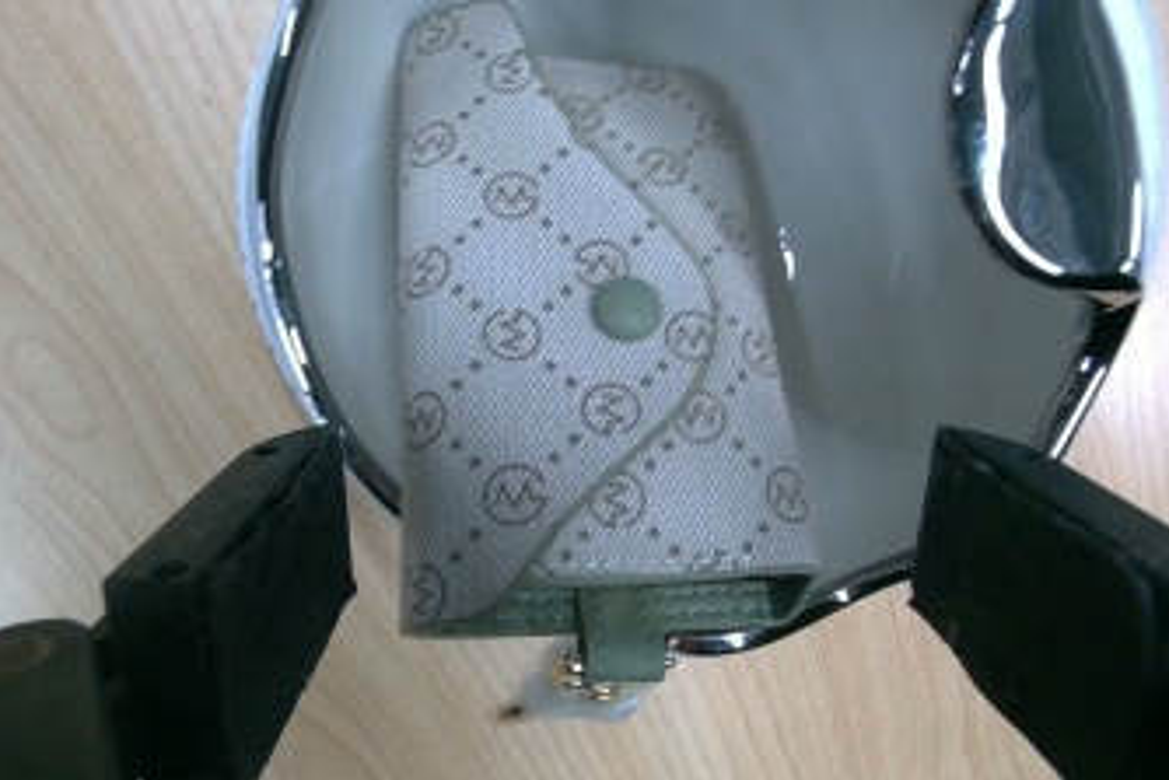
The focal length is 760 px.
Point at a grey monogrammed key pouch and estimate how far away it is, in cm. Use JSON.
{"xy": [600, 466], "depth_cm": 10.4}
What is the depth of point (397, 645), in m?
0.20
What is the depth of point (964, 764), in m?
0.28
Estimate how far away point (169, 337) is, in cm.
17.2
